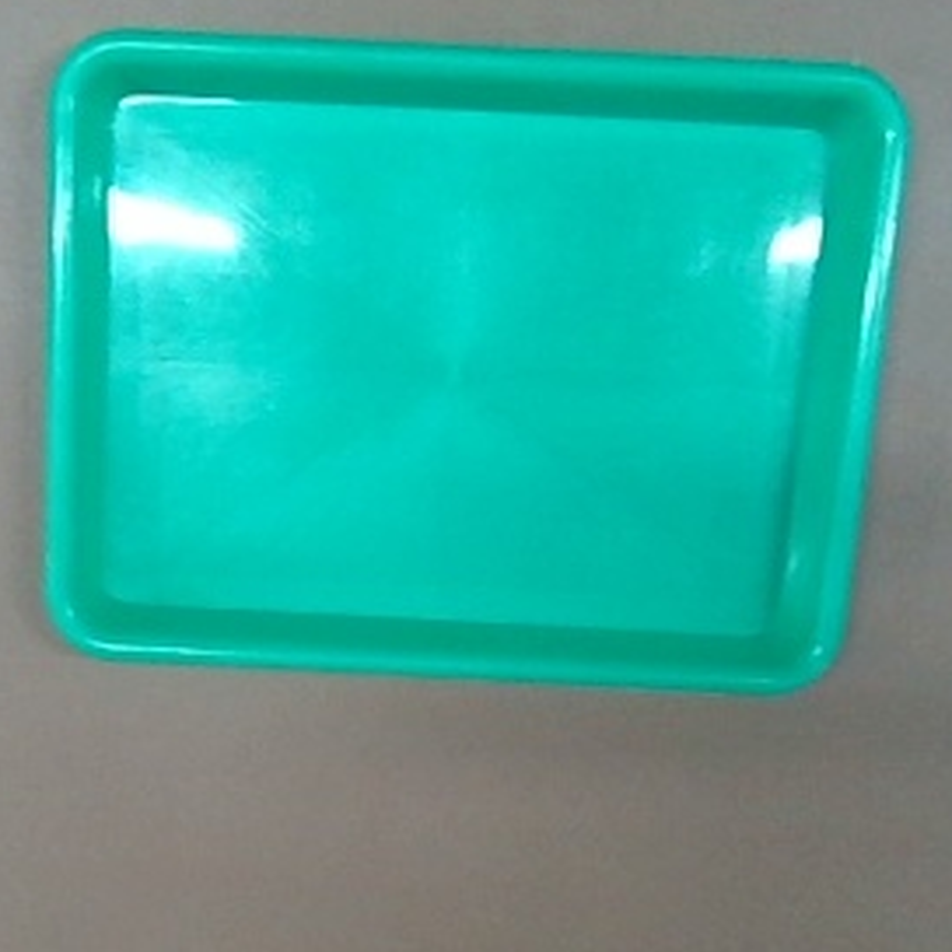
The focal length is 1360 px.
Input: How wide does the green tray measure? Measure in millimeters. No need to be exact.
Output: I'd put it at 339 mm.
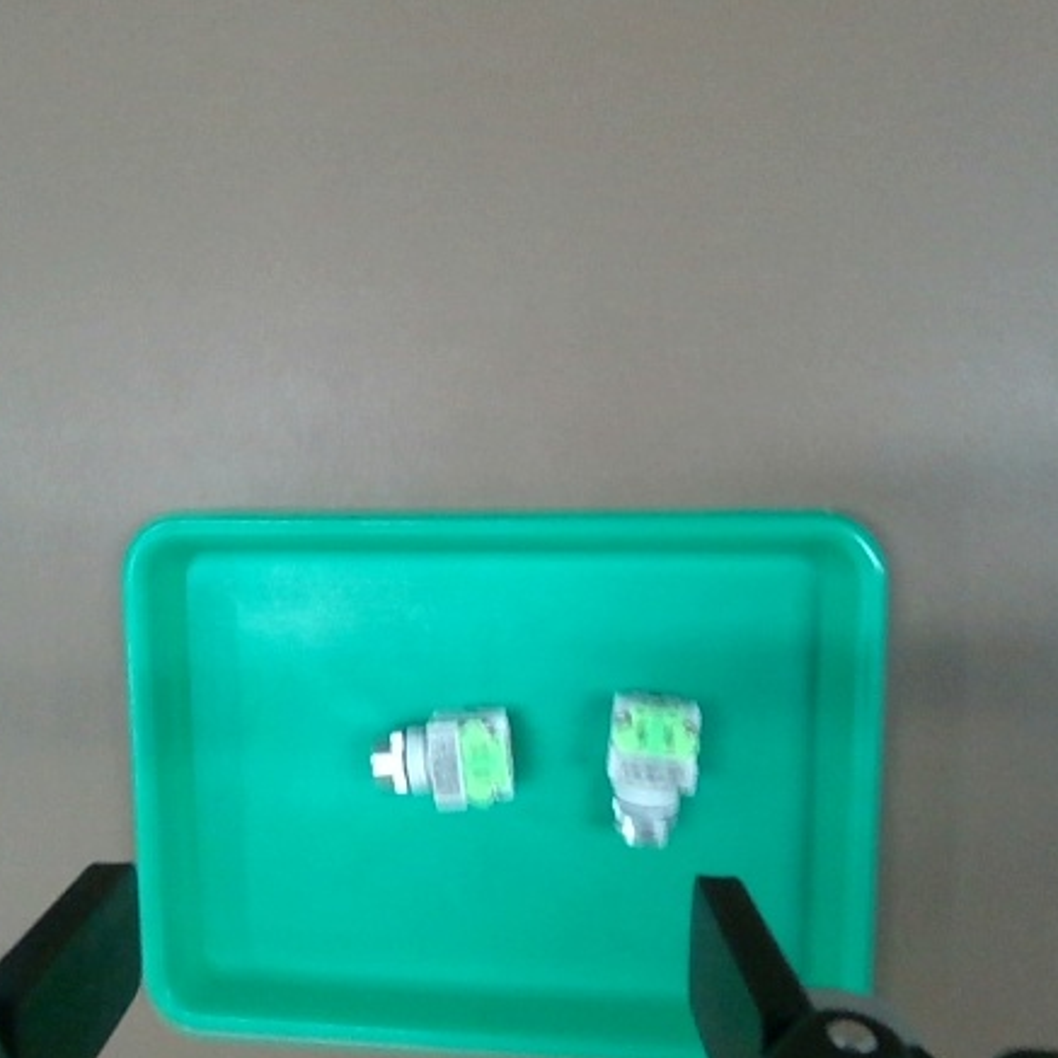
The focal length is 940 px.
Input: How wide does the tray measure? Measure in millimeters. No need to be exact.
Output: I'd put it at 341 mm.
